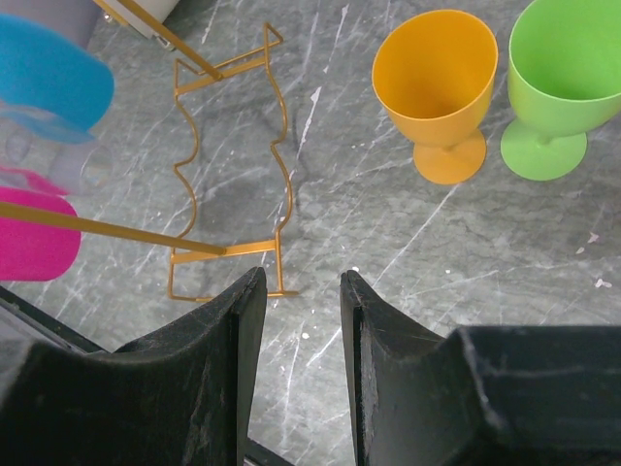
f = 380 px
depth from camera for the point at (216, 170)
52.7cm.
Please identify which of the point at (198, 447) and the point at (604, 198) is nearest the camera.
The point at (198, 447).
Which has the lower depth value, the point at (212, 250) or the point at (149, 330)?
The point at (212, 250).
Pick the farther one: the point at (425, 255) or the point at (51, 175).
The point at (425, 255).
